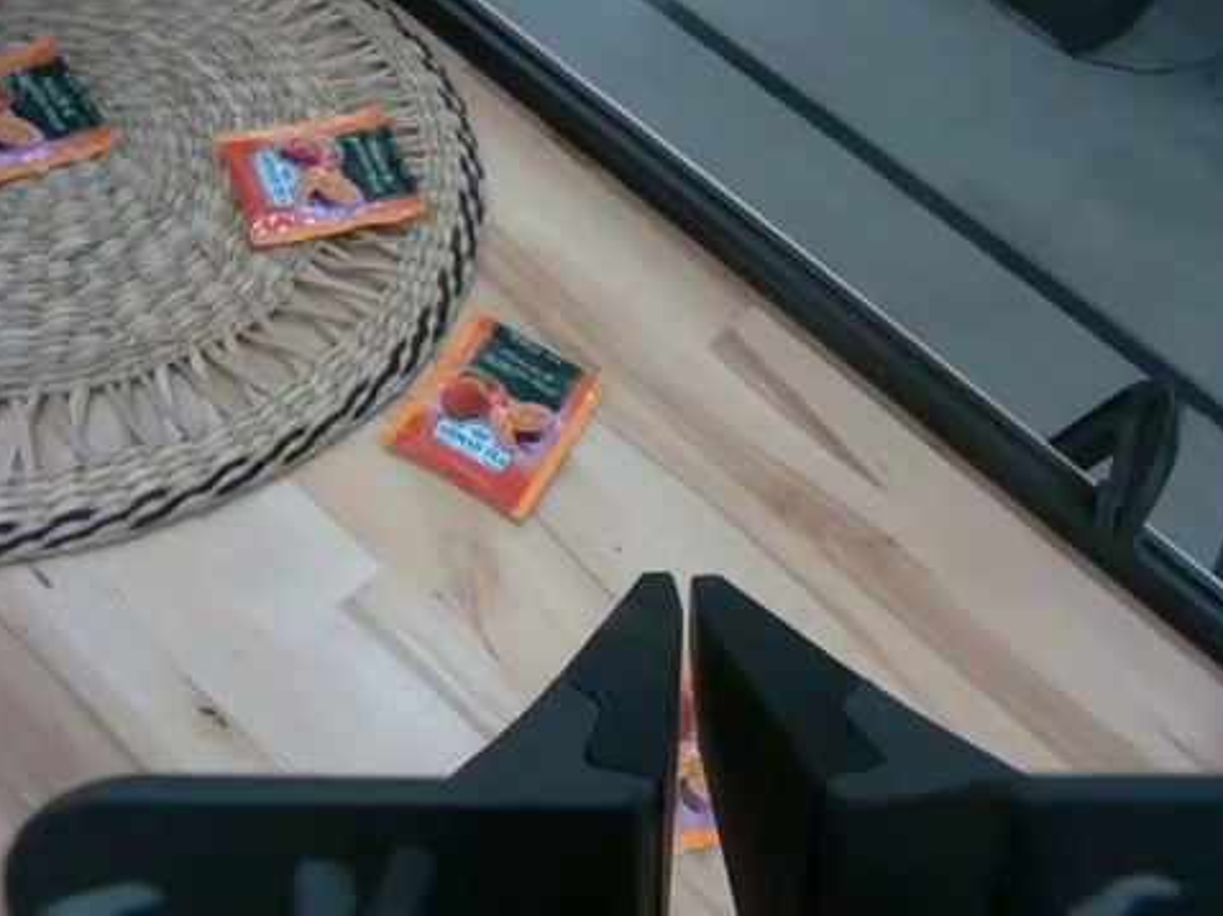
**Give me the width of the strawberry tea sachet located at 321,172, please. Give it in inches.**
2.9 in

